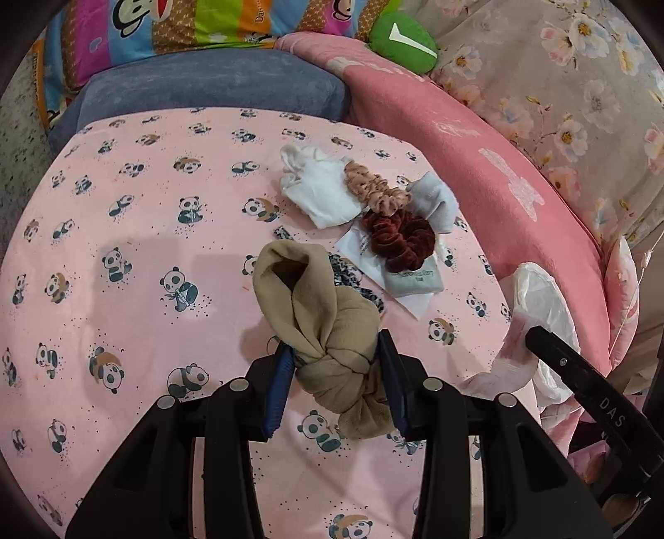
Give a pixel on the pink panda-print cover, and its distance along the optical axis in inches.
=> (145, 248), 6.8 in
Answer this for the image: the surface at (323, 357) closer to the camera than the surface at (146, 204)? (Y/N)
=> Y
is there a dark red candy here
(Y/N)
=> N
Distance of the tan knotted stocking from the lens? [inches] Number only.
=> 4.2
